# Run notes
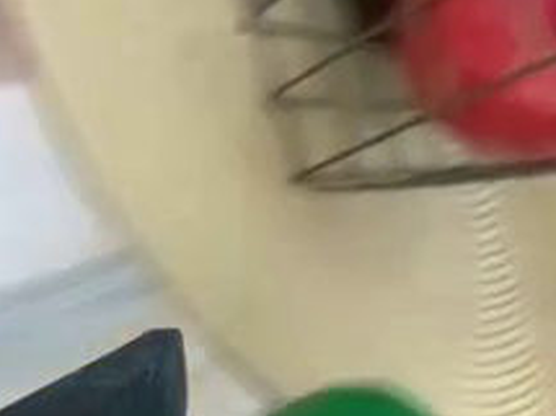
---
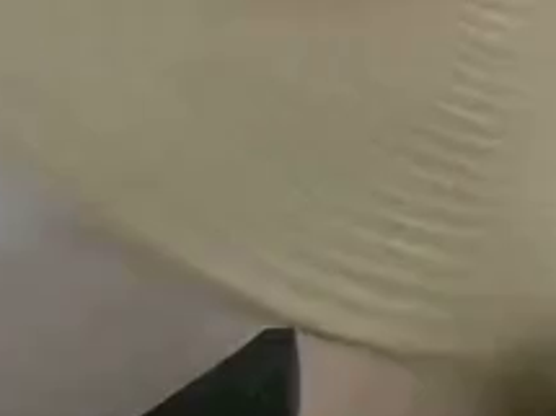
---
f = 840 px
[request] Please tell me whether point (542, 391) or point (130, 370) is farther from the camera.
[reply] point (542, 391)
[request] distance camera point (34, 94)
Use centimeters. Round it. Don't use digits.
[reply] eleven centimetres
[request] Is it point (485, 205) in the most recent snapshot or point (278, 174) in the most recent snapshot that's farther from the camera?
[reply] point (485, 205) in the most recent snapshot
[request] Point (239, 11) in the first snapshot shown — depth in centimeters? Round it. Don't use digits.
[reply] twenty-six centimetres
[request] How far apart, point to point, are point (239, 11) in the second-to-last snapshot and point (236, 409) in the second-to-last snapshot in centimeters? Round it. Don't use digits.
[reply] twelve centimetres
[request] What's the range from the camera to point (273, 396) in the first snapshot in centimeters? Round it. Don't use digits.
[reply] twenty-three centimetres
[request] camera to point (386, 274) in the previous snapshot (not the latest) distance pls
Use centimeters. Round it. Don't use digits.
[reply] twenty-eight centimetres
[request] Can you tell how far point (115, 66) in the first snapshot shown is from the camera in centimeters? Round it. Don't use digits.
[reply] twenty-two centimetres
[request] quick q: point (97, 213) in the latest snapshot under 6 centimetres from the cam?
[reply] no
